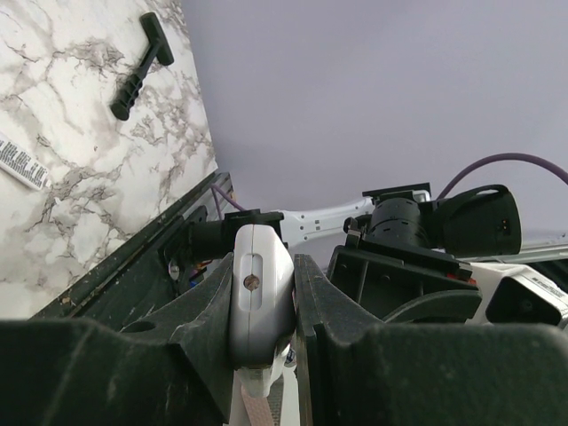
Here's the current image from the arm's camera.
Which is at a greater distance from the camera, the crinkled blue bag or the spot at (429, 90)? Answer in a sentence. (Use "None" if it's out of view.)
None
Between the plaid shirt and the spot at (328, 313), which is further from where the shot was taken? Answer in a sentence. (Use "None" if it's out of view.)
None
I'd like the distance from the camera to the spot at (496, 90). In cm, please. Tell me briefly.
71.1 centimetres from the camera.
